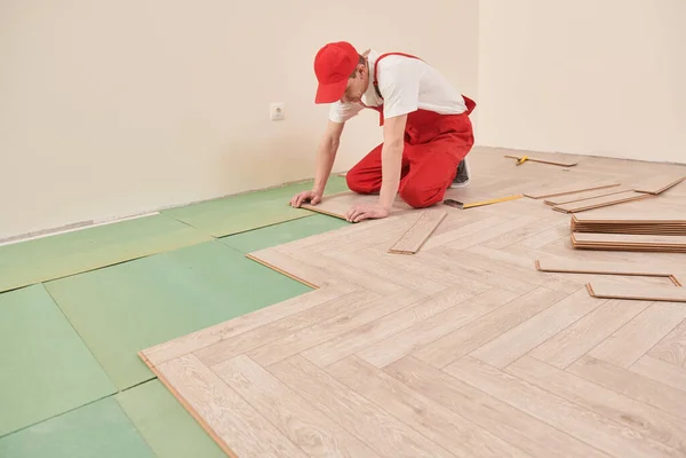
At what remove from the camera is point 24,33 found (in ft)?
8.34

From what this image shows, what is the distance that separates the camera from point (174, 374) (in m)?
1.38

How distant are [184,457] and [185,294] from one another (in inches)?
33.8

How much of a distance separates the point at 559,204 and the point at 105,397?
2.22 meters

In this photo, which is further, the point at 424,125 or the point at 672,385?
the point at 424,125

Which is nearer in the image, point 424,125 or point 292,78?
point 424,125

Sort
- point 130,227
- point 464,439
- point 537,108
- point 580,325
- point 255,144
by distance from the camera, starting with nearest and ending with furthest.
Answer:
point 464,439, point 580,325, point 130,227, point 255,144, point 537,108

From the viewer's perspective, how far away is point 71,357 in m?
1.52

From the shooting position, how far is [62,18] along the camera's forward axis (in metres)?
2.63

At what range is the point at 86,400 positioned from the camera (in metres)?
1.31

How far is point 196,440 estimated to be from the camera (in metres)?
1.16

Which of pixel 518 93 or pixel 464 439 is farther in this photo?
pixel 518 93

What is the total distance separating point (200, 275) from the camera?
2078mm

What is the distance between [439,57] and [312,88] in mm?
1372

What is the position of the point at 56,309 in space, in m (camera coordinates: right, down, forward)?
(-0.97, 0.27, 1.84)

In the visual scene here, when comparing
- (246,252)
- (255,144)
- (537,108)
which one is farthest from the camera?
(537,108)

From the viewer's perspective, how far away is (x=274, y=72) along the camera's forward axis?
3.44 meters

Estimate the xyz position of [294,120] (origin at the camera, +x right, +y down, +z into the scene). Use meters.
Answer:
(-0.32, -0.71, 3.58)

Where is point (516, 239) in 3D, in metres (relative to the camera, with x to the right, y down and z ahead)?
(0.73, 0.05, 2.27)

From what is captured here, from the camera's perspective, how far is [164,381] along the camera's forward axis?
136 centimetres

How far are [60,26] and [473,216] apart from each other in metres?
2.21

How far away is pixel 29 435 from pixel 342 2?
3280mm

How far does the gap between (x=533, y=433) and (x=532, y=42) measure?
3939 mm
